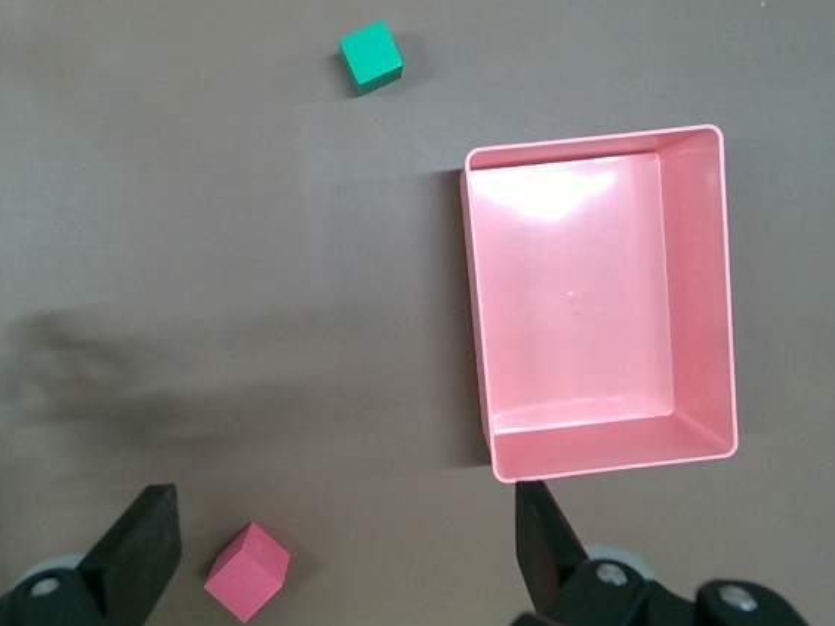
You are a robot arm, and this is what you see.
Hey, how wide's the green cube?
Just about 5.1 cm.
